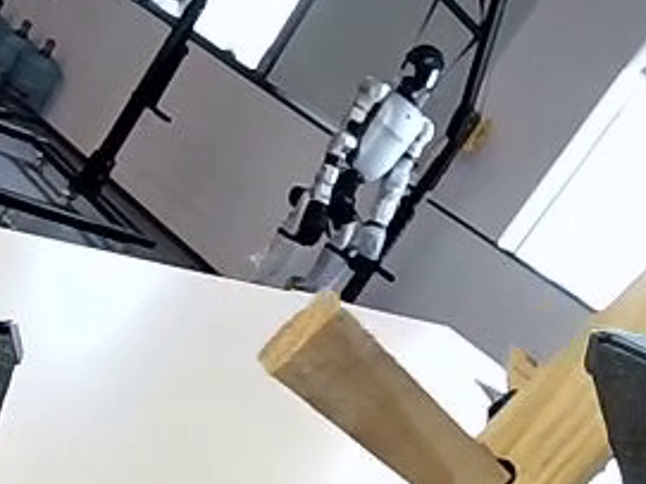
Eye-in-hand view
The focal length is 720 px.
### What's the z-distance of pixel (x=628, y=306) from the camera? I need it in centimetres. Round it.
Seen from the camera, pixel (x=628, y=306) lies at a depth of 25 centimetres.

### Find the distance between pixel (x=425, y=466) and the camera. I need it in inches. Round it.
Looking through the camera, pixel (x=425, y=466) is about 9 inches away.

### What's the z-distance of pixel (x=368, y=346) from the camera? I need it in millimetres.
From the viewpoint of this photo, pixel (x=368, y=346) is 200 millimetres away.

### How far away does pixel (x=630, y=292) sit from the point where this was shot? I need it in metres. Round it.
The z-distance from the camera to pixel (x=630, y=292) is 0.25 metres.

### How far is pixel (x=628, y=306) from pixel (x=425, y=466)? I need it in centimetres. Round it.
Taking depth into account, pixel (x=628, y=306) and pixel (x=425, y=466) are 9 centimetres apart.

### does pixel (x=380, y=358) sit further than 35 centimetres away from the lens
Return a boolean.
False

